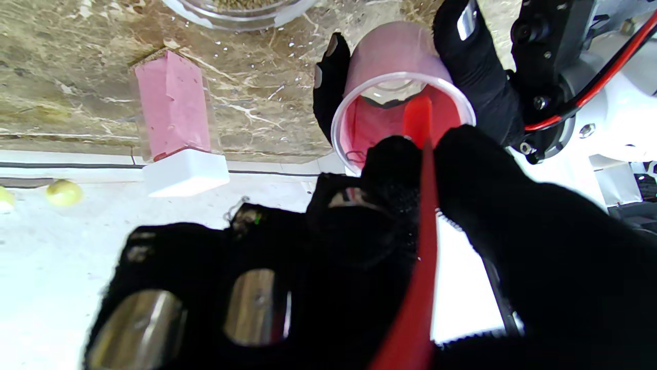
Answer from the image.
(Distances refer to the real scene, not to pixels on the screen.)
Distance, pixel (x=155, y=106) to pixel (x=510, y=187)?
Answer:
About 0.293 m, straight-line.
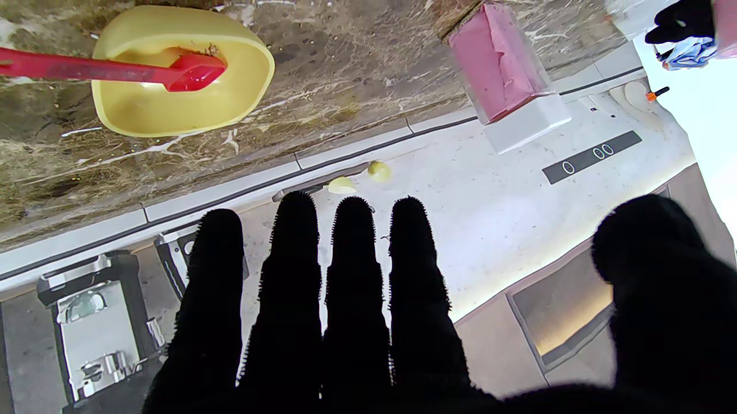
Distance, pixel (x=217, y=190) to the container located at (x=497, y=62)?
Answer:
About 0.418 m, straight-line.
